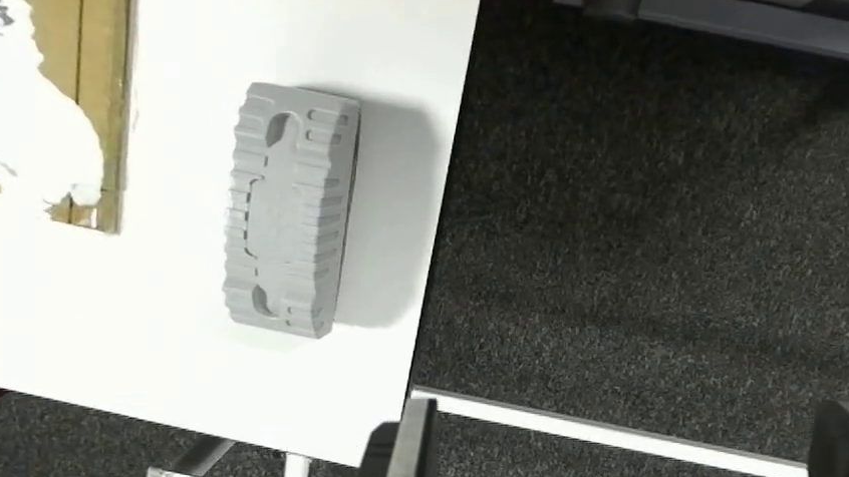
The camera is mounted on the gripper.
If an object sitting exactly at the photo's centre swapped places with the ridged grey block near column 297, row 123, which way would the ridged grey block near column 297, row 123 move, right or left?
right
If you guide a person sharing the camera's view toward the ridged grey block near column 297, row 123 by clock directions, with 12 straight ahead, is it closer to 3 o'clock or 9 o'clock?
9 o'clock
